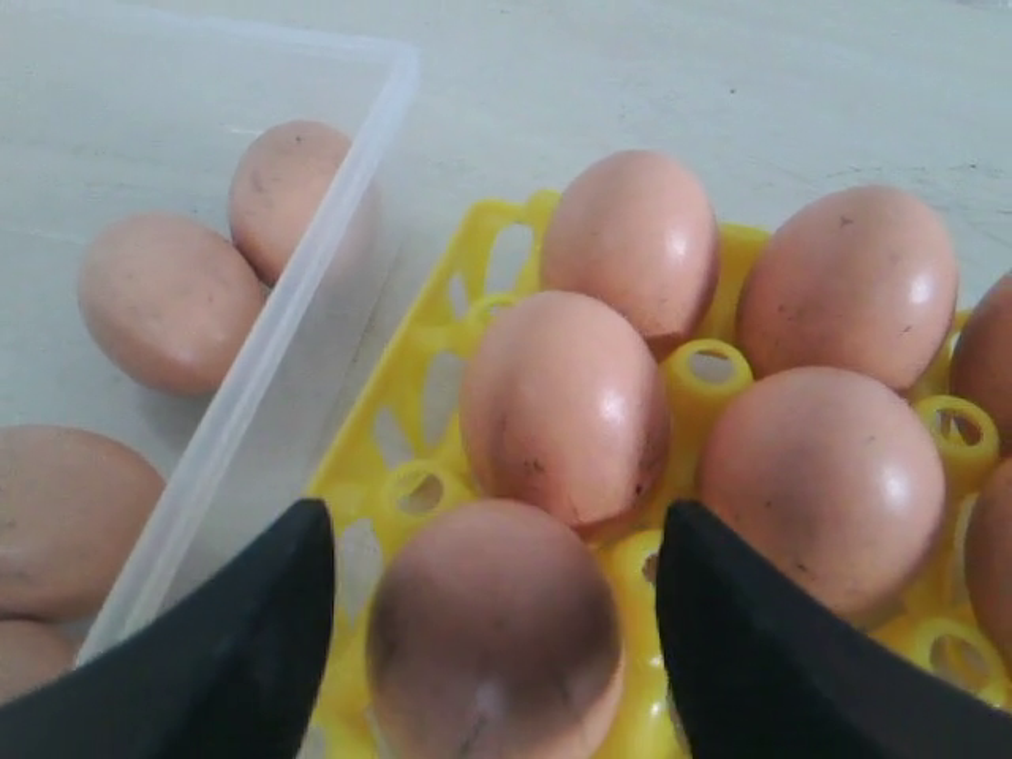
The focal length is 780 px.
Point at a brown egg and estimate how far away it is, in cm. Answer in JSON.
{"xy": [494, 631], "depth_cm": 10.7}
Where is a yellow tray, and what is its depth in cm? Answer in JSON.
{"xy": [418, 490], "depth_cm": 14.8}
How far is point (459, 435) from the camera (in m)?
0.150
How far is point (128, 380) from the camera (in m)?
0.225
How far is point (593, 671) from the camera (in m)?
0.109
